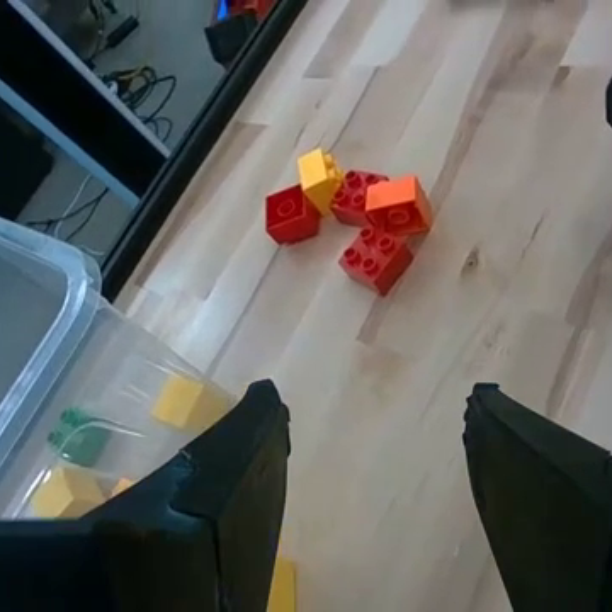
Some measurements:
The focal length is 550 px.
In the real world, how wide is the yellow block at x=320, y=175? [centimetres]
approx. 2.9 cm
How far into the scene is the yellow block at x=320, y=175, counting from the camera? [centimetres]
approx. 36.9 cm
